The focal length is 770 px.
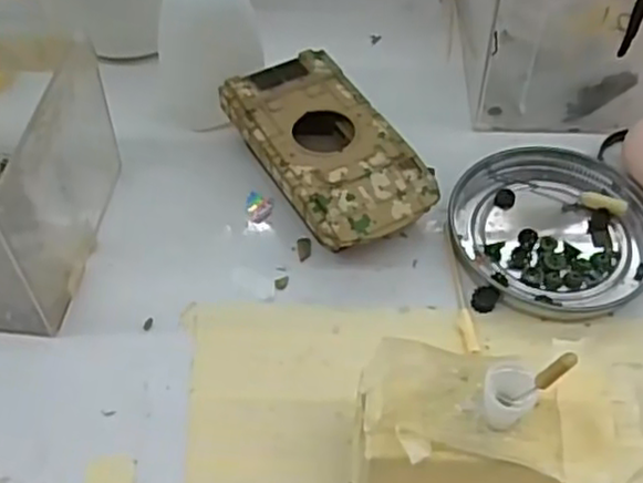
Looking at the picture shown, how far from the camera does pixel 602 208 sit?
0.981 feet

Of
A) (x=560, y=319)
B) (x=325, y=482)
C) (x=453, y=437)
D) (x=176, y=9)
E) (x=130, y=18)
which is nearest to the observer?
(x=453, y=437)

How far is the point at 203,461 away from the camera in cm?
24.2

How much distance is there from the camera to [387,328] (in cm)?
27.3

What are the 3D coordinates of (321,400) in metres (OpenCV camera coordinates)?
(0.000, 0.053, 0.255)

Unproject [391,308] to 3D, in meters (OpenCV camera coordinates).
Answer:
(0.025, 0.024, 0.278)

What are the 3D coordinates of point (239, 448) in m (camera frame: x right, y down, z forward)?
(-0.026, 0.066, 0.245)

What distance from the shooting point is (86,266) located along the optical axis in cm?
28.7

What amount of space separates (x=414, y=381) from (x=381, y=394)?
0.012 m

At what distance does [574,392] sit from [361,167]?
0.380ft

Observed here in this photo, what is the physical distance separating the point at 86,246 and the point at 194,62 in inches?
3.44

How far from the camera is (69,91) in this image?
26.1cm

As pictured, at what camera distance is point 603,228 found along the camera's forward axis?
0.299 metres

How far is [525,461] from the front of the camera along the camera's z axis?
0.207 metres

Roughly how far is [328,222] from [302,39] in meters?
0.132

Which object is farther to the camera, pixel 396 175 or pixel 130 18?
pixel 130 18

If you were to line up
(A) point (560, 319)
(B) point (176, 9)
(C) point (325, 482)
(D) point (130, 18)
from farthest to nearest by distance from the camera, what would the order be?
(D) point (130, 18) → (B) point (176, 9) → (A) point (560, 319) → (C) point (325, 482)

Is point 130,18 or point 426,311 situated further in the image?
point 130,18

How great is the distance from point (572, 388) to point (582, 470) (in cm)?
2.5

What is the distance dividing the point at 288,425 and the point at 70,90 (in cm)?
13.4

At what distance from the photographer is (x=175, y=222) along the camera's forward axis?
30.4cm

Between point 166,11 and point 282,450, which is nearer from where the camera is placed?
point 282,450

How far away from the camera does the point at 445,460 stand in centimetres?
20.9
